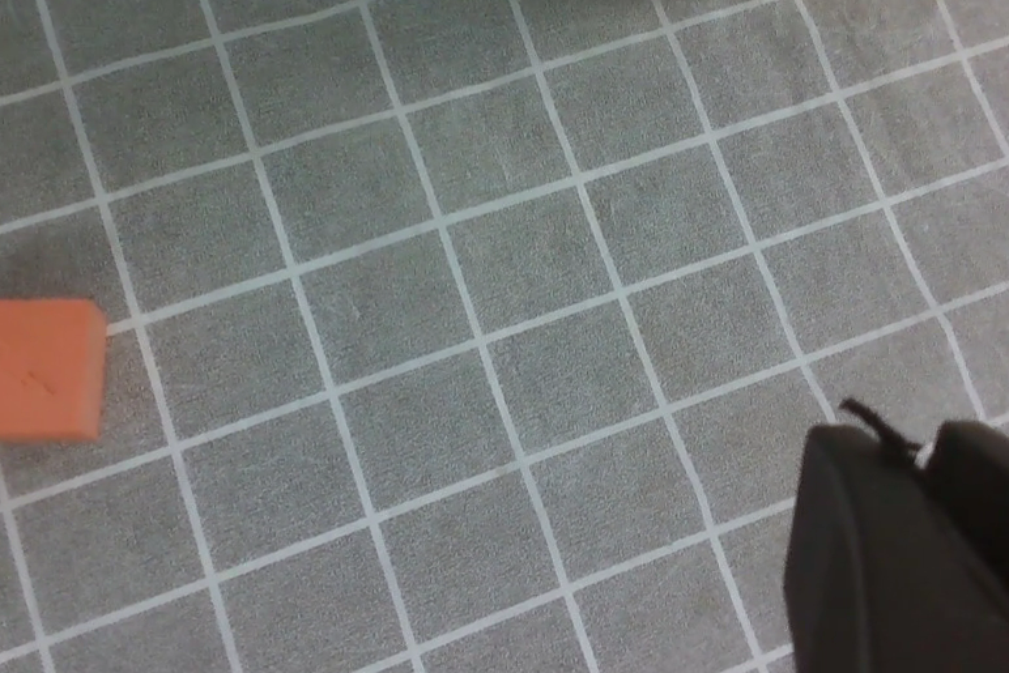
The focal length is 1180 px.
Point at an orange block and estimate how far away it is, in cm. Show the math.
Location: (29, 344)
Edges: (23, 441), (25, 301)
Span in the image = √((25 − 23)² + (441 − 301)²) = 140 px
True span ≈ 3.6 cm
Depth = focal length × true span ÷ span in the image = 1180 × 3.6 ÷ 140 = 30.3 cm
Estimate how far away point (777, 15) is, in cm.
40.9
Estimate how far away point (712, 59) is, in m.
0.401
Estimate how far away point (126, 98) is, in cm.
36.7
